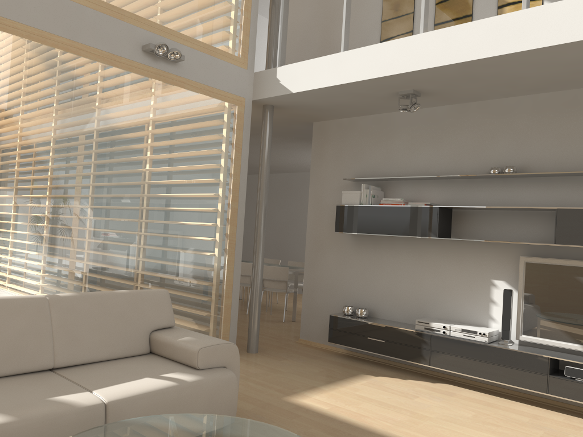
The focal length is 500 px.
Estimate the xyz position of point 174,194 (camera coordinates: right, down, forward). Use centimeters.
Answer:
(-108, -22, 467)

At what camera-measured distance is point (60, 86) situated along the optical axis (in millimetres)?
3858

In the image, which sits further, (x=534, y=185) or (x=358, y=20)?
(x=358, y=20)

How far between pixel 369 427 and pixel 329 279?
2516 millimetres

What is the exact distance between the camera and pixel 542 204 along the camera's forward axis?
4435mm

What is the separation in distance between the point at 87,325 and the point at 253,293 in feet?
8.05

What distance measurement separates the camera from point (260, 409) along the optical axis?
3729mm

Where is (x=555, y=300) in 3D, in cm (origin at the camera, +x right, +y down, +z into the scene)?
(222, 69, 423)

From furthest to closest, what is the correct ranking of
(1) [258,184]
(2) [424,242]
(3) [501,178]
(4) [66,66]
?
(1) [258,184] > (2) [424,242] > (3) [501,178] > (4) [66,66]

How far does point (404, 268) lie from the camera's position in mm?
5282

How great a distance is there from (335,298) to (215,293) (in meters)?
1.49

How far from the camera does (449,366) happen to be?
15.0 feet

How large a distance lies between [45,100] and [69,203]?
791 mm

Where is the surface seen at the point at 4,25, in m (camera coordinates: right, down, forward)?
(-2.02, -1.36, 3.56)

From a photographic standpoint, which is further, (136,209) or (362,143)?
(362,143)

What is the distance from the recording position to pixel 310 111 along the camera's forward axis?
18.6 feet

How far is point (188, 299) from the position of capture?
15.8 ft

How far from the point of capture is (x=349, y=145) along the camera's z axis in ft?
19.2

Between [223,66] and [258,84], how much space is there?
1.43ft

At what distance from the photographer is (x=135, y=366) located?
10.2 feet

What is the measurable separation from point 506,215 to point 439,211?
60cm

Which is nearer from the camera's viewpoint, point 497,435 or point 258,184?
point 497,435

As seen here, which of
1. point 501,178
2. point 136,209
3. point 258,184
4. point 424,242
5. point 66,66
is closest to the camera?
point 66,66
